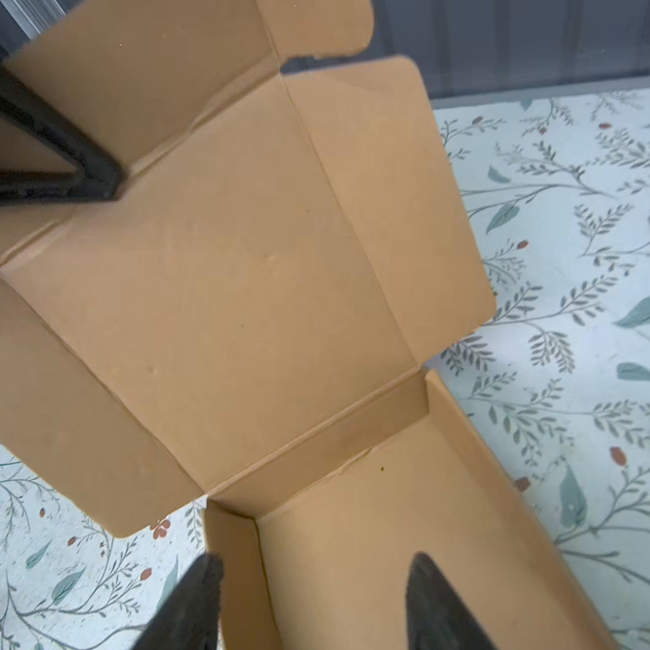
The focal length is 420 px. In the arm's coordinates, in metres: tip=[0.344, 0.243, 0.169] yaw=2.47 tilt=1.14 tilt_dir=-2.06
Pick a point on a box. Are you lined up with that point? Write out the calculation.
Box: at (205, 329)
Spot straight below the gripper: (421, 624)
Offset right in the image ≈ -0.065 m
Offset up in the image ≈ 0.106 m
Image right, in the arm's axes = (cos(yaw), sin(yaw)) = (cos(2.47), sin(2.47)) = (-0.783, 0.622)
Image up, in the arm's axes = (-sin(yaw), cos(yaw)) = (-0.622, -0.783)
Move = offset right × image right + offset up × image up = -0.065 × (-0.783, 0.622) + 0.106 × (-0.622, -0.783) = (-0.015, -0.123) m
New position = tip + move = (0.344, 0.243) + (-0.015, -0.123) = (0.329, 0.120) m
Distance to move = √((-0.015)² + (-0.123)²) = 0.124 m
Lined up (within 0.02 m)? 0.124 ≥ 0.02, so no
